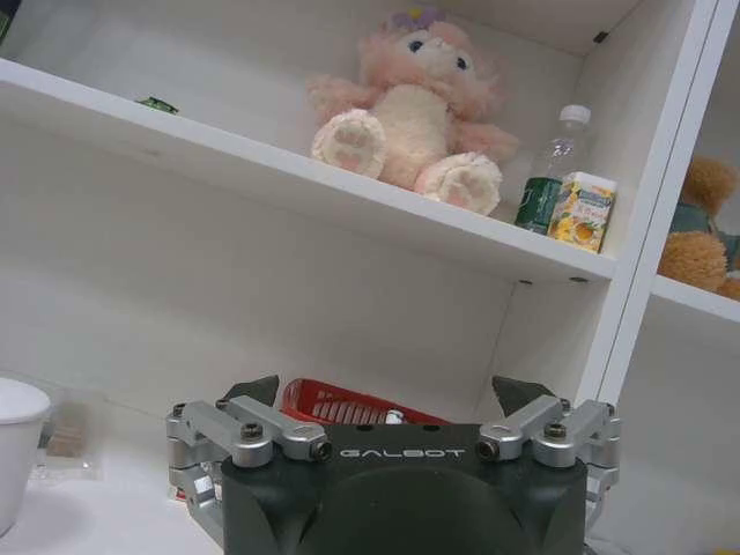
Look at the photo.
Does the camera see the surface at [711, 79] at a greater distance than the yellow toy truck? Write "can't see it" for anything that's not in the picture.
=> can't see it
Is the white mug in front of the surface at [96, 349], as seen from the camera? Write "can't see it" for anything that's not in the picture.
=> Yes
